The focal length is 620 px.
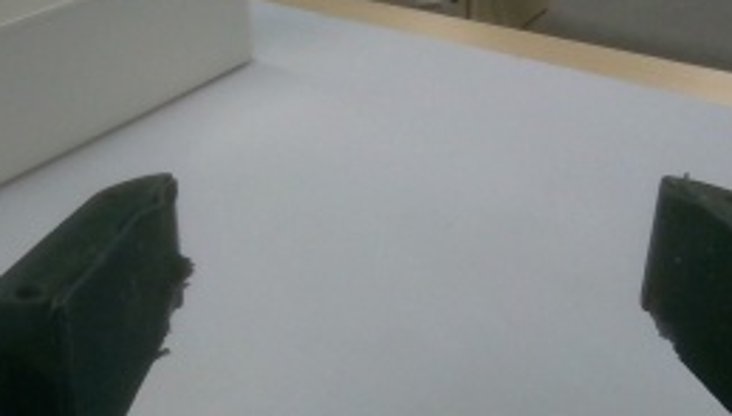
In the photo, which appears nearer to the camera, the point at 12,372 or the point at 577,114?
the point at 12,372

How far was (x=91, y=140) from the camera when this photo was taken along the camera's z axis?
1.354ft

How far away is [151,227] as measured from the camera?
0.084m

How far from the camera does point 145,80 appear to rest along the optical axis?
41.8cm

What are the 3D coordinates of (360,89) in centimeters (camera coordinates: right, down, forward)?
(-0.4, -8.7, 44.3)

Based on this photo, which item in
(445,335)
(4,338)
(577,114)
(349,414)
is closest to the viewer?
(4,338)

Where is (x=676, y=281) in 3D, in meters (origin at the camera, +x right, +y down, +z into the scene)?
(0.045, 0.011, 0.091)

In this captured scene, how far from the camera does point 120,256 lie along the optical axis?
0.246 feet

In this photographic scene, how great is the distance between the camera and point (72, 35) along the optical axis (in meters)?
0.366

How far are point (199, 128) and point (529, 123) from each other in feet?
0.720

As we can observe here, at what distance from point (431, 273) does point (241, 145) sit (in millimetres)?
166

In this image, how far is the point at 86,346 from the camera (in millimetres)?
67

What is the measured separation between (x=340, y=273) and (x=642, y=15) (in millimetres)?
2361

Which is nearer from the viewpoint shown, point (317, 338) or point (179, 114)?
point (317, 338)

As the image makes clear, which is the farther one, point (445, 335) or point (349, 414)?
point (445, 335)

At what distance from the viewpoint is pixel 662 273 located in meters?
0.094

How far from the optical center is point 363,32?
526 mm

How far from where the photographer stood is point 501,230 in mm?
312

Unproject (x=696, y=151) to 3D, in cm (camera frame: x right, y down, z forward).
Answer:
(18.8, -3.2, 35.0)

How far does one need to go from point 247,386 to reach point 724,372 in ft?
0.650

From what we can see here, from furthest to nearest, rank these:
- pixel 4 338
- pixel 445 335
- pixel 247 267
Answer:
pixel 247 267 → pixel 445 335 → pixel 4 338

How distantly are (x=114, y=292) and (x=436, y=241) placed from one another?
0.802 ft
